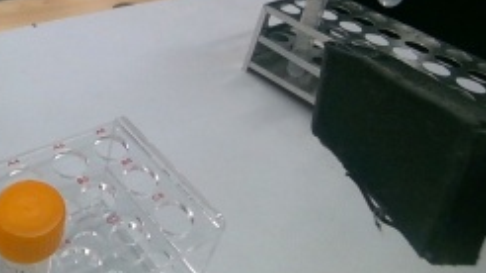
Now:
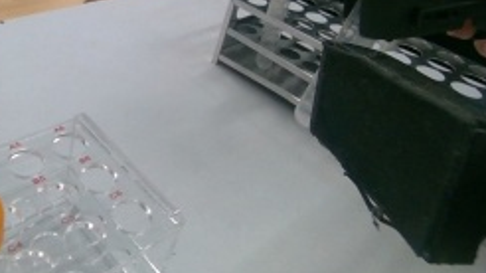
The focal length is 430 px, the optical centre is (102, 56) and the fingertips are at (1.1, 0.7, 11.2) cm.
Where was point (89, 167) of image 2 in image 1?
[130, 169]
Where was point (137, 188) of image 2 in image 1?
[179, 191]
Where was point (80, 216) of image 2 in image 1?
[122, 216]
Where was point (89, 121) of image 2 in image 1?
[129, 124]
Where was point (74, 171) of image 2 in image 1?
[111, 172]
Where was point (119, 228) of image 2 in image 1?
[163, 229]
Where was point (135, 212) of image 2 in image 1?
[177, 214]
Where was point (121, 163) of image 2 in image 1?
[162, 166]
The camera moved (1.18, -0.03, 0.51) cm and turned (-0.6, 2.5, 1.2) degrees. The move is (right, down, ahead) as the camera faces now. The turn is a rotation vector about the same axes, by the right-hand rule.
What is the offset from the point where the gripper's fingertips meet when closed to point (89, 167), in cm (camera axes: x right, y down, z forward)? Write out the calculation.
Same point in image 1: (130, 169)
Lens distortion: small
With the camera's turn undone = (130, 169) rotated by (0.6, -2.5, -1.2) degrees = (113, 164)
Shift in x = 113 − 89 = 24 px
Pixels from centre = 113 − 102 = 11 px
Depth = (focal length × move right − pixels from centre × move ahead) / shift = (430 × 1.18 − 11 × 0.51) / 24 = (507.4 − 5.61) / 24 = 501.79 / 24 = 20.9 cm
Right of the camera = (x − centre x) × depth / focal length = (89 − 102) × 20.9 / 430 = -0.6 cm
Down from the camera = (y − centre y) × depth / focal length = (167 − 56) × 20.9 / 430 = 5.4 cm
From the fingertips = (right, down, depth) − fingertips = (-0.6, 5.4, 20.9) − (1.1, 0.7, 11.2) = (-1.7, 4.7, 9.7) cm
Between the fingers? no
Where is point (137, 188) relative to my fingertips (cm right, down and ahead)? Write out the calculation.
Same point in image 1: (179, 191)
Lens distortion: small
With the camera's turn undone = (179, 191) rotated by (0.6, -2.5, -1.2) degrees = (162, 184)
Shift in x = 162 − 137 = 25 px
Pixels from centre = 162 − 102 = 60 px
Depth = (focal length × move right − pixels from centre × move ahead) / shift = (430 × 1.18 − 60 × 0.51) / 25 = (507.4 − 30.6) / 25 = 476.8 / 25 = 19.1 cm
Right of the camera = (x − centre x) × depth / focal length = (137 − 102) × 19.1 / 430 = 1.6 cm
Down from the camera = (y − centre y) × depth / focal length = (188 − 56) × 19.1 / 430 = 5.9 cm
From the fingertips = (right, down, depth) − fingertips = (1.6, 5.9, 19.1) − (1.1, 0.7, 11.2) = (0.5, 5.2, 7.9) cm
Between the fingers? no
